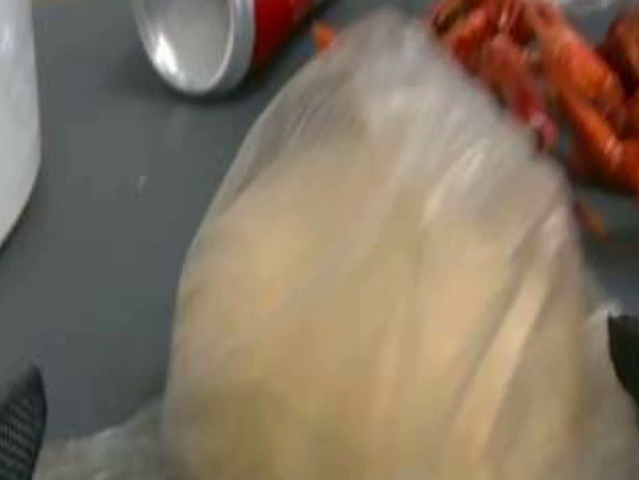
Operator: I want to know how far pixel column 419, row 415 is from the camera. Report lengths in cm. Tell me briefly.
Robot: The camera sees pixel column 419, row 415 at a depth of 9.0 centimeters.
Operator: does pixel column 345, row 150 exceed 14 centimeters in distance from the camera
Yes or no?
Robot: No
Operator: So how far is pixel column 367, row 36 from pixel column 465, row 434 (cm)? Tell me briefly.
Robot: Straight-line distance, pixel column 367, row 36 to pixel column 465, row 434: 4.7 centimeters.
